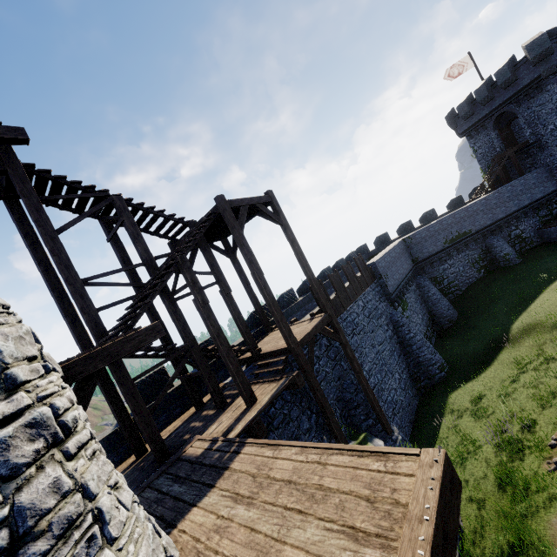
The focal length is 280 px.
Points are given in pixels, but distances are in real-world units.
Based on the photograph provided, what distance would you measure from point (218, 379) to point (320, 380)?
4.62m

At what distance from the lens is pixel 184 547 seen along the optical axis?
4336 millimetres

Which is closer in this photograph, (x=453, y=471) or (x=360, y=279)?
(x=453, y=471)

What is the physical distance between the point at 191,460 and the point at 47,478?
4.49 m

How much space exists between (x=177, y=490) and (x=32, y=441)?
3924 millimetres

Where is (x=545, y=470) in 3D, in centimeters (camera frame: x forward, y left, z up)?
(864, -828, -595)

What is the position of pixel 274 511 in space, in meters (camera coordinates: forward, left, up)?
(4.17, 0.06, -3.48)

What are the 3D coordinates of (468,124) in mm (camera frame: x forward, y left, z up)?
(32062, -21893, 17684)

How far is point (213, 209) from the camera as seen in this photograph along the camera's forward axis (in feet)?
33.7

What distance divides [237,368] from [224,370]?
193 inches

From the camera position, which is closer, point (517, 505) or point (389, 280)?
point (517, 505)

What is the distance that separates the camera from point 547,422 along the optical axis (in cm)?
1054

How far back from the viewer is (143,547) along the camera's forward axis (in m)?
3.59

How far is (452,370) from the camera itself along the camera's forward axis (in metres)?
18.5

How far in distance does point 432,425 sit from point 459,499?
13.8 m

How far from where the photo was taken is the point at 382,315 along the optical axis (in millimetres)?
18594

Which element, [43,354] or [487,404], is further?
[487,404]

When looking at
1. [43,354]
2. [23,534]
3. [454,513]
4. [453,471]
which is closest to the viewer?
[23,534]

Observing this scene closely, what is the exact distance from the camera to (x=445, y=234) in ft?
85.5

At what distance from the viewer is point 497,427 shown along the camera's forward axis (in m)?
11.4

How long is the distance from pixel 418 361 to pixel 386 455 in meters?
16.7

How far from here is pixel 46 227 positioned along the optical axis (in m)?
7.73

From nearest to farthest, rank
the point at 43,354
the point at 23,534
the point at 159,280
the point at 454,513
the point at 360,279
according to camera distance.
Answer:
the point at 23,534
the point at 454,513
the point at 43,354
the point at 159,280
the point at 360,279
